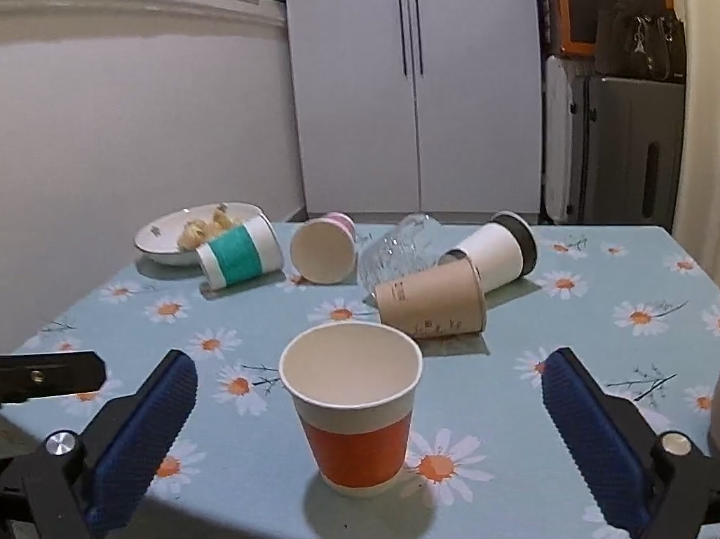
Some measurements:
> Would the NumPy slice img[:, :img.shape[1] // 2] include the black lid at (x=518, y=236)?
no
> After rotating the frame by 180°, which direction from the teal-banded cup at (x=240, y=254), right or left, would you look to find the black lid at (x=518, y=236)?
left
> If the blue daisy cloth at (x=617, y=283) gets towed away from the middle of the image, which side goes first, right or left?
right
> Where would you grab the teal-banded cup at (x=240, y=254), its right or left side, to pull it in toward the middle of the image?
right
